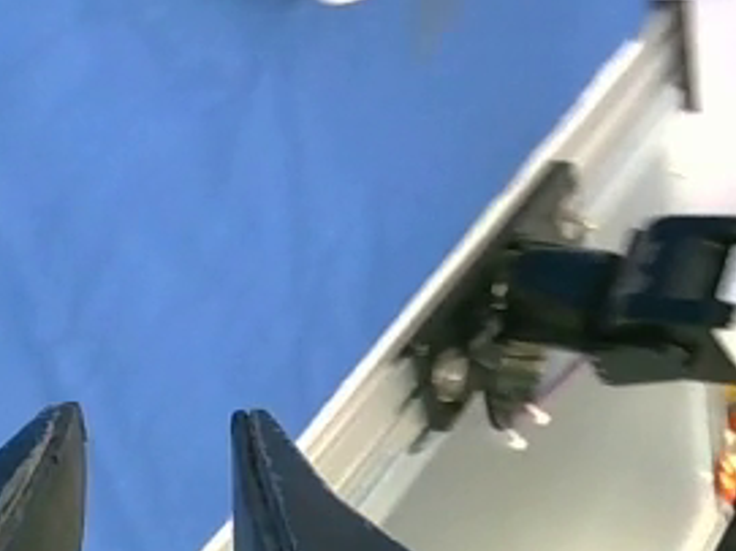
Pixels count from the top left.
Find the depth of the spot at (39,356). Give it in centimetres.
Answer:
37.2 centimetres
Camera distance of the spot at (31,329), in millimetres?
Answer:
368 millimetres
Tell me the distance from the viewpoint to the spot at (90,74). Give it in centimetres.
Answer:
37.6 centimetres
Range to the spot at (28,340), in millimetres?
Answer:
367 millimetres
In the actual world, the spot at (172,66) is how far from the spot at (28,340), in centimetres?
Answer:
12.1 centimetres
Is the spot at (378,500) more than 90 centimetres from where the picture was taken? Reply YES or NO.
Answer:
NO
